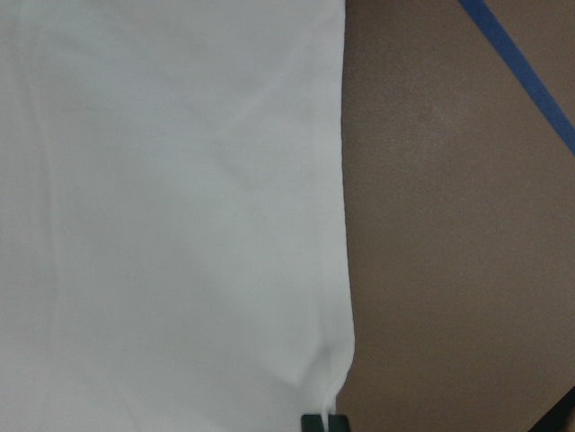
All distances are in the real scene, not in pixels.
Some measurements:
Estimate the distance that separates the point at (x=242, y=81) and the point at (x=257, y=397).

15.6 cm

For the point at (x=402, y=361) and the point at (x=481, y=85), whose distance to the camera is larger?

The point at (x=402, y=361)

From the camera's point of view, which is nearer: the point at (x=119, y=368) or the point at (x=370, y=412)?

The point at (x=119, y=368)

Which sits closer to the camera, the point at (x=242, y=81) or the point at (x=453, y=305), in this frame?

The point at (x=242, y=81)

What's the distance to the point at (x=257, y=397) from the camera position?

20.9 cm

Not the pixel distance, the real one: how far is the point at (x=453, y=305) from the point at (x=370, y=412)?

9.2 cm

